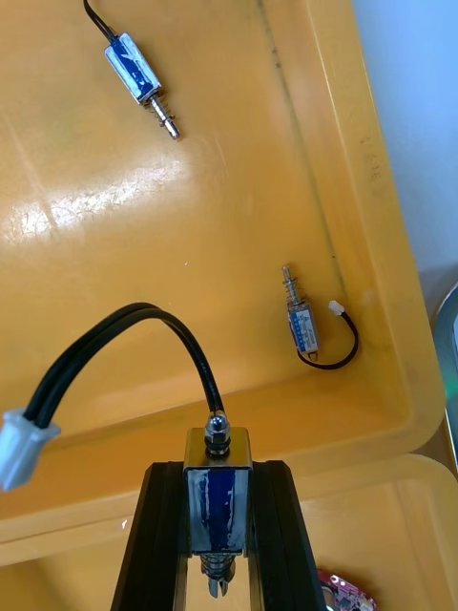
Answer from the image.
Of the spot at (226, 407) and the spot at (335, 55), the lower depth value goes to the spot at (335, 55).
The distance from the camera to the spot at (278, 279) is 224 mm.
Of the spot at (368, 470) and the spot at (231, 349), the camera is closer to the spot at (368, 470).
